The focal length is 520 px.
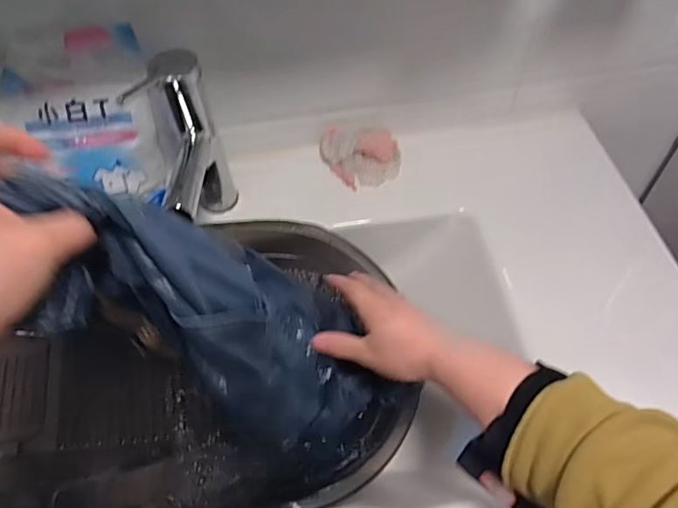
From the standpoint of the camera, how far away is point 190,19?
571mm

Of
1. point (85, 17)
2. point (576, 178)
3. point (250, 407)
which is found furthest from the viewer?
point (576, 178)

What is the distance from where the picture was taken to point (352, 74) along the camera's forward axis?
0.665m

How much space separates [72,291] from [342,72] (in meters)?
0.470

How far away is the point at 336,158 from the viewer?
0.662 metres

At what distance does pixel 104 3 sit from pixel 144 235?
0.332m

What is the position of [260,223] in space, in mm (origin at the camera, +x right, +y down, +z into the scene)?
(-92, -35, 610)

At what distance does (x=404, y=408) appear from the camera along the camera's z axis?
0.544 metres

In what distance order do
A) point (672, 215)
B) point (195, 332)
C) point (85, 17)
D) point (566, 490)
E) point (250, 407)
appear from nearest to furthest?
point (566, 490)
point (195, 332)
point (250, 407)
point (85, 17)
point (672, 215)

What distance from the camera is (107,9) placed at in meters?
0.520

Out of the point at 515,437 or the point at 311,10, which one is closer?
the point at 515,437

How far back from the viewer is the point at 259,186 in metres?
0.706

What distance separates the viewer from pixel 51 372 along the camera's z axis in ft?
1.751

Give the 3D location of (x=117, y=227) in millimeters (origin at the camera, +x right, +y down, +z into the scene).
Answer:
(-130, -16, 305)

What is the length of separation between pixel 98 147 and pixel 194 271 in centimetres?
32.2

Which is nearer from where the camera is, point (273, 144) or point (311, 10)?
point (311, 10)

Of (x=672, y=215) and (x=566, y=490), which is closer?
(x=566, y=490)

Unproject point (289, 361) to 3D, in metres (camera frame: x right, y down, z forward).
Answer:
(-0.041, 0.089, 0.429)

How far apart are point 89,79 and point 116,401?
34.2 centimetres

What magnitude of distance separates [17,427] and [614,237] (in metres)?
0.703

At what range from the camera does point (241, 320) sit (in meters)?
0.360

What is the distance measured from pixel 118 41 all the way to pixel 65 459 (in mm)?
426

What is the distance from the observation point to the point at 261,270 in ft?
1.517
